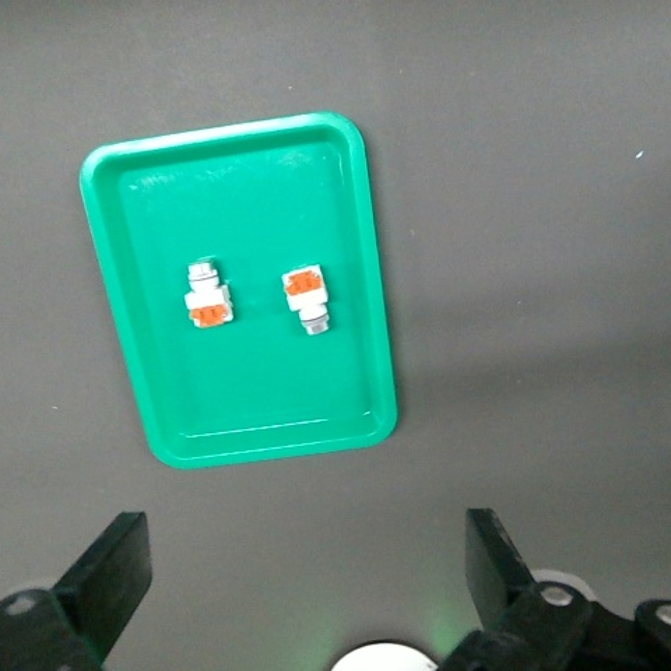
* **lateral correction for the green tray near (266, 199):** left
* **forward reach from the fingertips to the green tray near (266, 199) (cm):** 37.7
